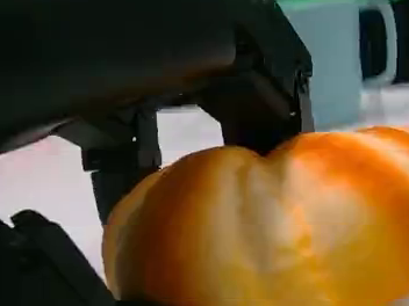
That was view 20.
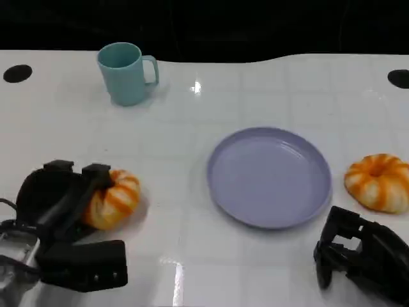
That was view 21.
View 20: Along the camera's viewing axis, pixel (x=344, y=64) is 353 mm out.
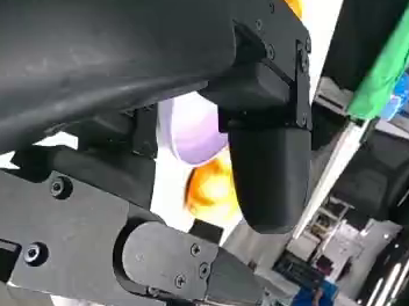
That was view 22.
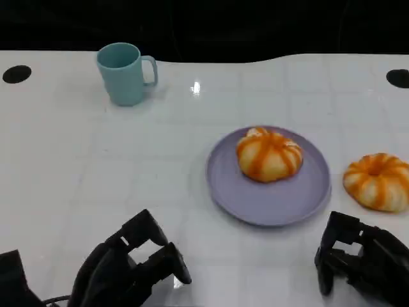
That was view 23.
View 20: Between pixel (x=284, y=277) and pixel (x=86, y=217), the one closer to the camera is pixel (x=284, y=277).
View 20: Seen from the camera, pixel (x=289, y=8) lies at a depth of 328 mm.
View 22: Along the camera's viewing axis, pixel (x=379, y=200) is 2152 mm out.
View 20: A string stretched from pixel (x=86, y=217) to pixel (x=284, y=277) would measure 217 mm.
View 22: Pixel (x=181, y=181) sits 485 mm from the camera.
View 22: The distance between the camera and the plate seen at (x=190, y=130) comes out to 421 mm.
